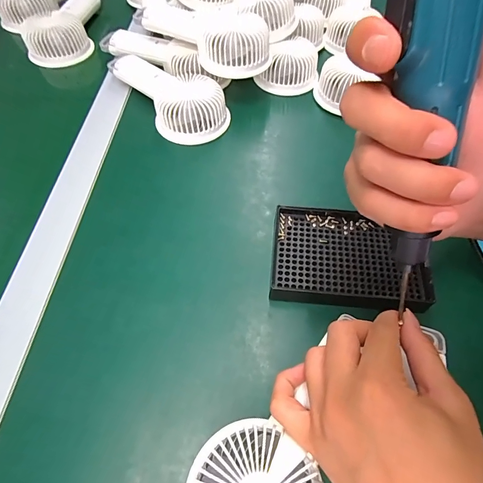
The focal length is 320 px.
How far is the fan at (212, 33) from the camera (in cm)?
41.2
